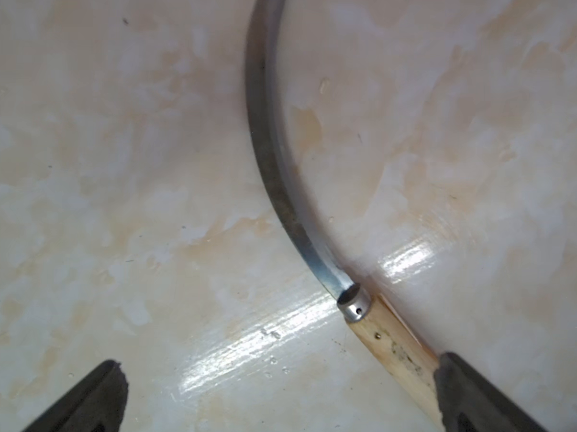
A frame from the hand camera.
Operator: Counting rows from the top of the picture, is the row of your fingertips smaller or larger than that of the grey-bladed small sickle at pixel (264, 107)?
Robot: larger
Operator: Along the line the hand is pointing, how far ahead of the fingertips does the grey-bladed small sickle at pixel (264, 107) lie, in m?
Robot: 0.101
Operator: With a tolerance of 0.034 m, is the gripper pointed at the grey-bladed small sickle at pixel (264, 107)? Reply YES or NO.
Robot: NO
